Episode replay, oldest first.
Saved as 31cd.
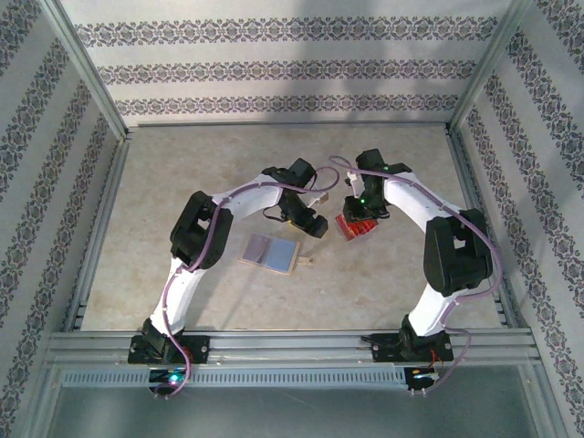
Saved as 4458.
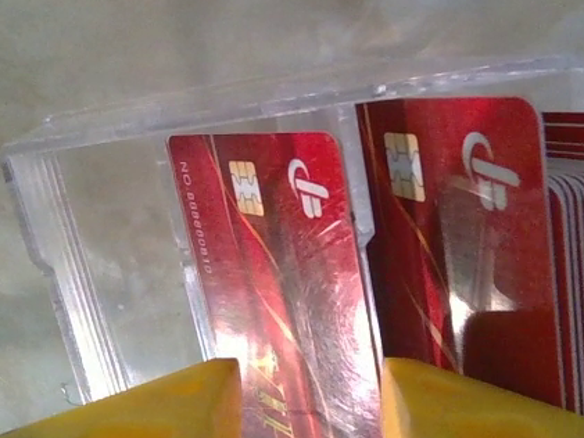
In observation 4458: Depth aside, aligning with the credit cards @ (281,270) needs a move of 0.006 meters left and 0.012 meters up.
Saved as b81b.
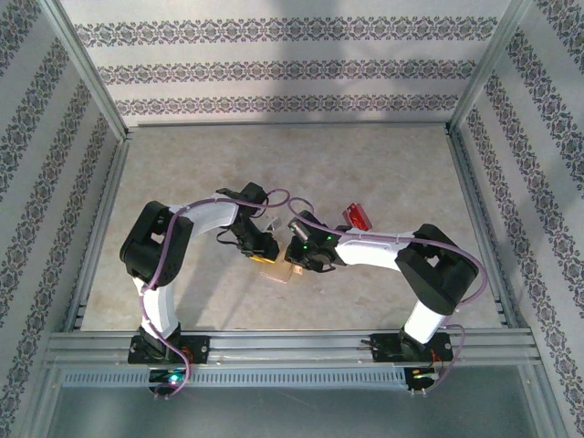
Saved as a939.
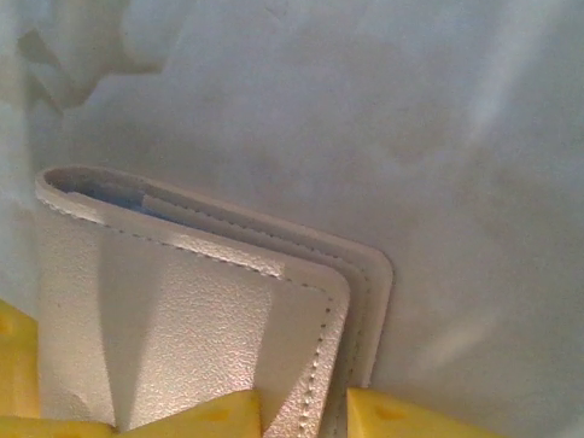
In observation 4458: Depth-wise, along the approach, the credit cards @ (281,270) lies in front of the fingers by 0.017 meters.
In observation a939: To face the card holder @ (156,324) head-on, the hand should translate 0.028 meters left and 0.017 meters up.
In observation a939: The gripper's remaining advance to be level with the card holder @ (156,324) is 0.006 meters.
